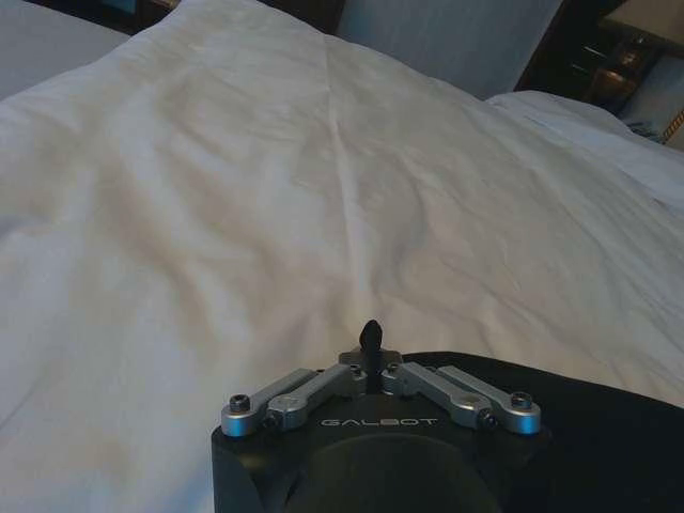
What's the depth of the surface at (595, 298) in this frame? Round it. Answer in a sentence.
Measured from the camera, the surface at (595, 298) is 0.43 m away.
depth from camera for the surface at (369, 260)
Round it. Answer in a sentence.
The image puts the surface at (369, 260) at a depth of 0.30 m.
The surface at (137, 84) closer than 0.9 m to the lens?
Yep.
Say the depth of the surface at (563, 193). Round it. Answer in a sentence.
The surface at (563, 193) lies at roughly 0.67 m from the camera.
Which object, the surface at (448, 161) or the surface at (590, 472), has more distance to the camera? Answer in a sentence.
Looking at the surface at (448, 161) and the surface at (590, 472), the one further back is the surface at (448, 161).
Tell me the distance between the camera and the surface at (662, 21). Round it. Answer in a sentence.
Relative to the camera, the surface at (662, 21) sits at a depth of 1.89 m.
How far is the surface at (662, 21) away from the surface at (590, 472)? Round it. Answer in a sentence.
The actual distance between the surface at (662, 21) and the surface at (590, 472) is close to 2.43 m.
